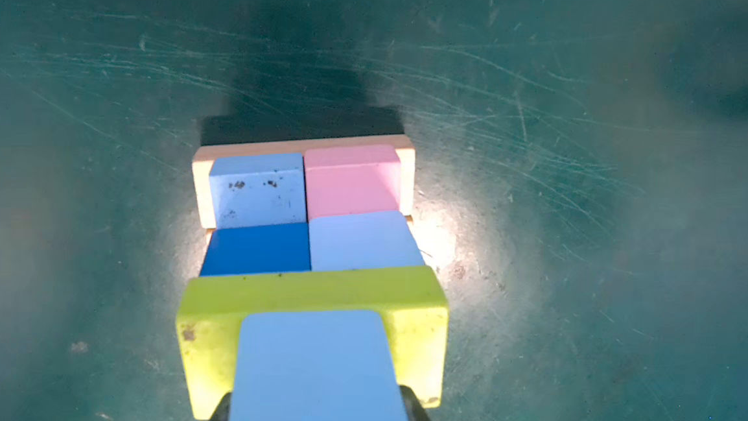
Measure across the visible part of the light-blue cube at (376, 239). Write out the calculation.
Physical size ≈ 2.9 cm
Endpoints: (309, 245), (413, 237)
Size in the image = √((413 - 309)² + (245 - 237)²) = 104 px
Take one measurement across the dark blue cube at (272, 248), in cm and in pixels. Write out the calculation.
Physical size ≈ 2.9 cm
Endpoints: (207, 252), (308, 246)
Size in the image = √((308 - 207)² + (252 - 246)²) = 101 px
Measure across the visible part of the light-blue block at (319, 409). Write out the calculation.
Physical size ≈ 3.0 cm
Endpoints: (230, 409), (404, 409)
Size in the image = 404 - 230 = 174 px
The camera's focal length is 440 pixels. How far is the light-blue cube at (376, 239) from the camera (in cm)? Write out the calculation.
Depth = focal length · physical size / size in the image = 440 · 2.9 / 104 = 12.3 cm
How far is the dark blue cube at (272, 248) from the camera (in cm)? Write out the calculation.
Depth = focal length · physical size / size in the image = 440 · 2.9 / 101 = 12.6 cm
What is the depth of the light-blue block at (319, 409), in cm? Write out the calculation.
Depth = focal length · physical size / size in the image = 440 · 3.0 / 174 = 7.6 cm
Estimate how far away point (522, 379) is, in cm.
20.5
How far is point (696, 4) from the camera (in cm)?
14.5
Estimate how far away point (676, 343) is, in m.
0.199
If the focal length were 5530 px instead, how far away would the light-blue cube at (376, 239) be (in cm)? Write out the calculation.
Depth = focal length · physical size / size in the image = 5530 · 2.9 / 104 = 154.2 cm
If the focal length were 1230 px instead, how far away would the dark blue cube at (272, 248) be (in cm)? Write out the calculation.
Depth = focal length · physical size / size in the image = 1230 · 2.9 / 101 = 35.3 cm
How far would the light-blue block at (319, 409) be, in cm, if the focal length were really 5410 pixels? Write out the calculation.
Depth = focal length · physical size / size in the image = 5410 · 3.0 / 174 = 93.3 cm
